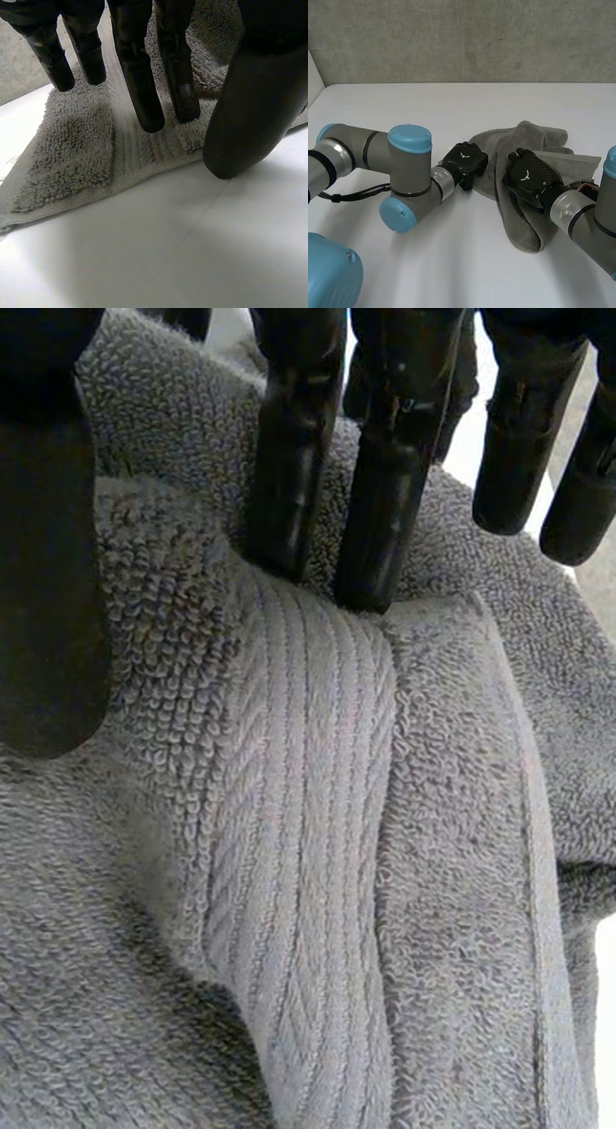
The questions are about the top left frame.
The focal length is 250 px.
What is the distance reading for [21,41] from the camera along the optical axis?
0.530 meters

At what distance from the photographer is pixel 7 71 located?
52.1cm

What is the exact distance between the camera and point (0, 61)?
1.674 feet

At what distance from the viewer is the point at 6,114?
0.411m

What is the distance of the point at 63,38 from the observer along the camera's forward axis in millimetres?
586

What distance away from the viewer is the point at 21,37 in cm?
52.8

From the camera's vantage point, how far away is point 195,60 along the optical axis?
159 millimetres

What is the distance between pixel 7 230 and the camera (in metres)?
0.117

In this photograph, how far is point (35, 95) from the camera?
0.490 metres
